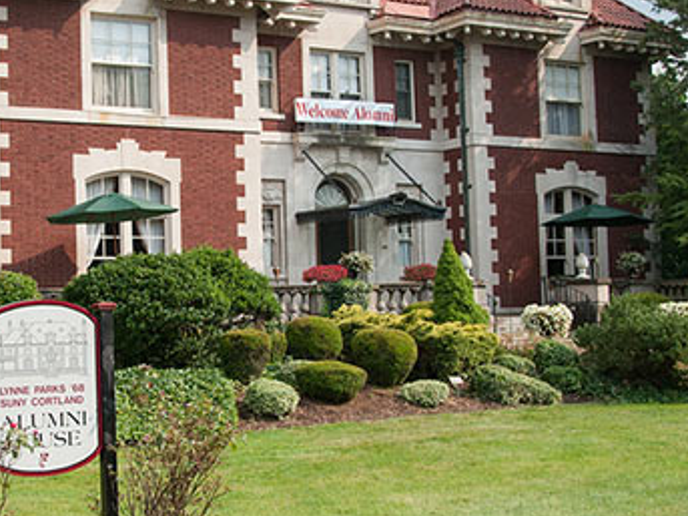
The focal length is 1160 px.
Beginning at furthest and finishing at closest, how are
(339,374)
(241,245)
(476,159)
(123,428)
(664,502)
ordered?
(476,159), (241,245), (339,374), (123,428), (664,502)

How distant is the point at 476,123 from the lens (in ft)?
86.2

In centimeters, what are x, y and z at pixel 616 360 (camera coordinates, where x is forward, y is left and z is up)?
(1795, -398, -150)

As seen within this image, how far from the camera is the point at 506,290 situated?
26.7 meters

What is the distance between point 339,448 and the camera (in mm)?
12874

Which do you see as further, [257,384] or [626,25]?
[626,25]

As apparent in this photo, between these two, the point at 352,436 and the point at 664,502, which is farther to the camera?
the point at 352,436

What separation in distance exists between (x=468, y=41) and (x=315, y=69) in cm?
364

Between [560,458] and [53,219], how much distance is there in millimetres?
10351

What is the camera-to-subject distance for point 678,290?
26.4 m

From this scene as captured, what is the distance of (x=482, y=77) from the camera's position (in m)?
26.5

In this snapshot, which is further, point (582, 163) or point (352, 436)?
point (582, 163)

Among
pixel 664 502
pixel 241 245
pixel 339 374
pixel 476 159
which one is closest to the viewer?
pixel 664 502

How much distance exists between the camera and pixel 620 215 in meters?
26.1

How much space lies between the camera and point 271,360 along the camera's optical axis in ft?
55.6

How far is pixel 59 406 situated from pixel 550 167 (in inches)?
850

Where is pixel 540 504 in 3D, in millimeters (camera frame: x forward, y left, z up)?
(9681, -1549, -1976)

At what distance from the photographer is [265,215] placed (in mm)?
24119

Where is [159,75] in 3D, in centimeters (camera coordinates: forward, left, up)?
(2096, 338, 335)

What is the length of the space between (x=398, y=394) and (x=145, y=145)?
7118mm

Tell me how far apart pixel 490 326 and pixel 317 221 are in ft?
15.5

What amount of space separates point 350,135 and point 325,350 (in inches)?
333

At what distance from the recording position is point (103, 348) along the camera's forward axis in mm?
7368
